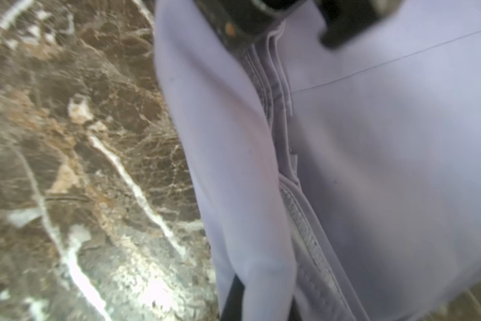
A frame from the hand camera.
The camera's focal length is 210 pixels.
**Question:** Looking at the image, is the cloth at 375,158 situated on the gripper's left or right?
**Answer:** right

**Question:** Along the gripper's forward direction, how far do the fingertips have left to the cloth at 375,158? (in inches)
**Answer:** 1.6

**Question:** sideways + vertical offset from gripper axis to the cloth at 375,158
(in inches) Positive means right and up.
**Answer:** (2.5, 1.2)

